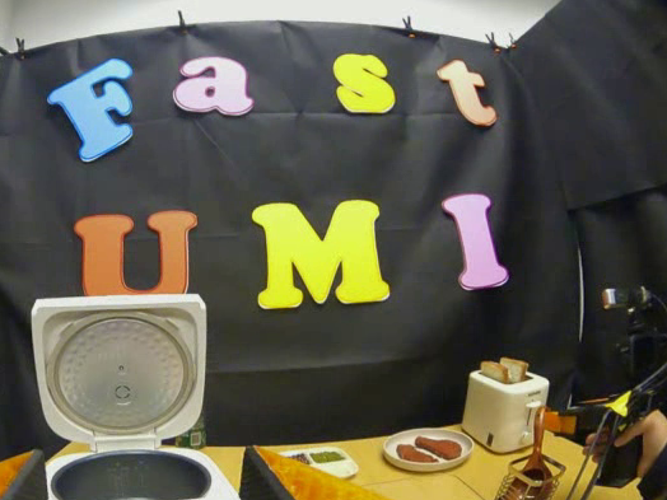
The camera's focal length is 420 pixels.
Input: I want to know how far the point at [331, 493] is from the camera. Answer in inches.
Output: 4.3 in
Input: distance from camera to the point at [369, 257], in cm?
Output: 102.1 cm
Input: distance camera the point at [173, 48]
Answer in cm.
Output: 99.4 cm
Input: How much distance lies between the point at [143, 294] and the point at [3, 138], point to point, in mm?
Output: 646 mm
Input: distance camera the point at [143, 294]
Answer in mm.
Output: 847 mm
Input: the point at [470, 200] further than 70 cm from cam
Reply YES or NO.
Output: YES
